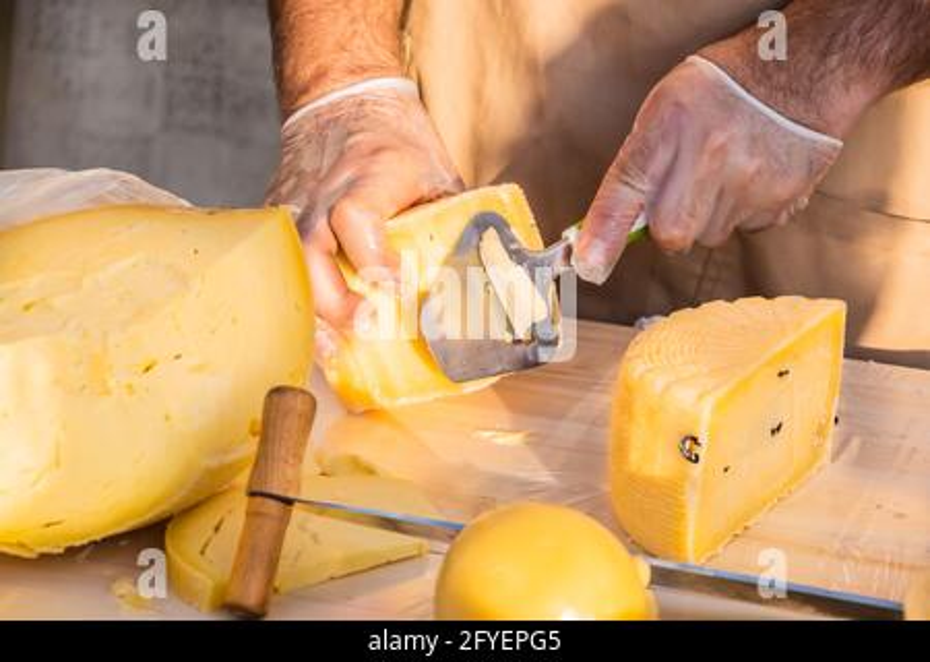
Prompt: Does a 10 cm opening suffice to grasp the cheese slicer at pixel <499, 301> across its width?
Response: yes

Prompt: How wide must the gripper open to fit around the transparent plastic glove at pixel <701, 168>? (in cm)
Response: 10.5

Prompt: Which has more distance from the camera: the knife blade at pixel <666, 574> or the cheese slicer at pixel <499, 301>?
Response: cheese slicer

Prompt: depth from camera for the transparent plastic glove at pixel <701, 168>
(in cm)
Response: 150.0

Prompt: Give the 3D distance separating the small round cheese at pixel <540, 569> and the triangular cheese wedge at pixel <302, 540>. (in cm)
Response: 20.3

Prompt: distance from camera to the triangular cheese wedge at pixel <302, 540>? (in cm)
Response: 118.3

